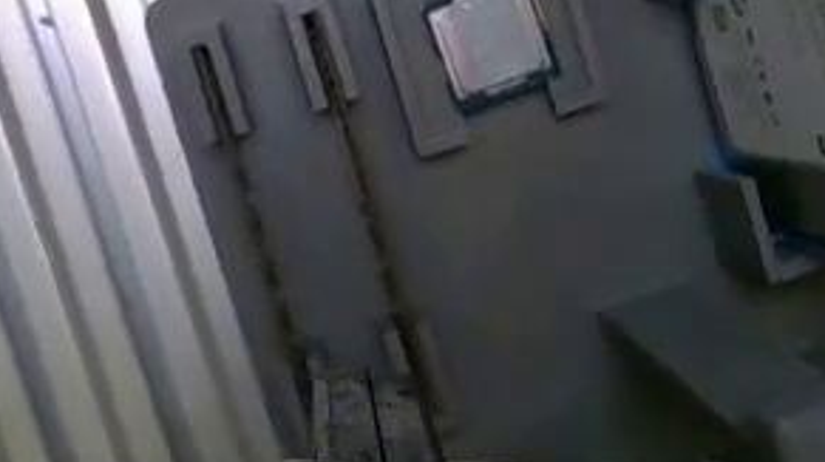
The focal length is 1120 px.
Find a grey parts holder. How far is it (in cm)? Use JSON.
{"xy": [449, 134], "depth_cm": 36.2}
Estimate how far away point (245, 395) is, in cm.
38.2
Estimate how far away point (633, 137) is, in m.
0.372
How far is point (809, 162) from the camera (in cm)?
31.5
